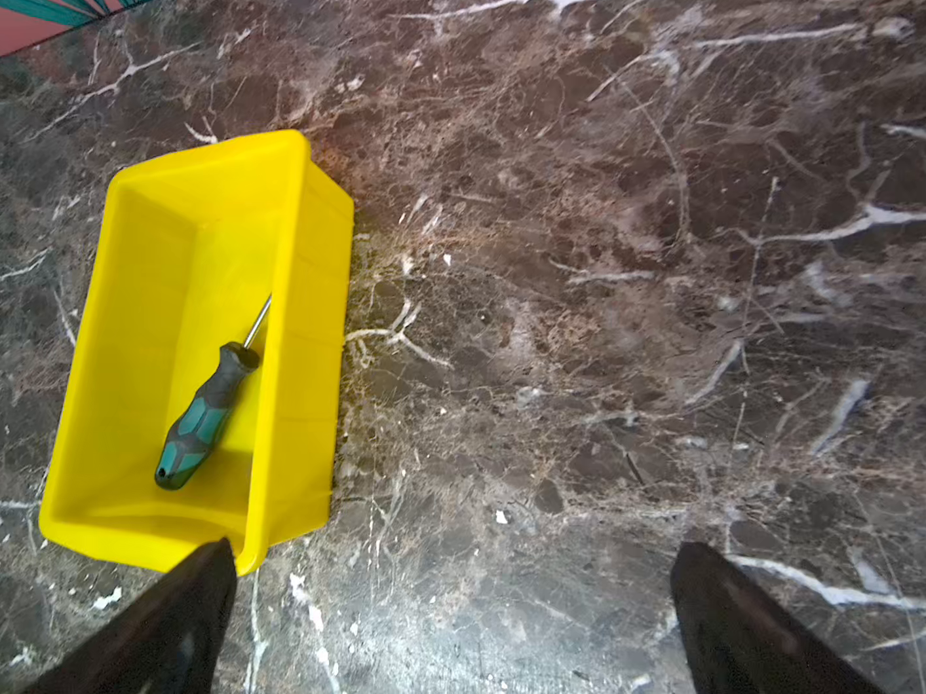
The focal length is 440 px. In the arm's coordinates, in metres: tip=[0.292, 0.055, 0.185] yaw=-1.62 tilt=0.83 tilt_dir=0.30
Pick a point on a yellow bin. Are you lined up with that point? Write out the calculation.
Yellow bin: at (229, 223)
Spot straight below the gripper: (549, 496)
Error right in the picture ≈ -0.239 m
Error up in the picture ≈ 0.188 m
Picture right, in the arm's axes = (cos(yaw), sin(yaw)) = (cos(-1.62), sin(-1.62)) = (-0.049, -0.999)
Picture up, in the arm's axes = (-sin(yaw), cos(yaw)) = (0.999, -0.049)
Move = error right · picture right + error up · picture up = -0.239 · (-0.049, -0.999) + 0.188 · (0.999, -0.049) = (0.200, 0.230) m
Target = tip + move = (0.292, 0.055) + (0.200, 0.230) = (0.492, 0.285) m
Distance to move = √(0.200² + 0.230²) = 0.305 m
Lined up (within 0.02 m)? 0.305 ≥ 0.02, so no
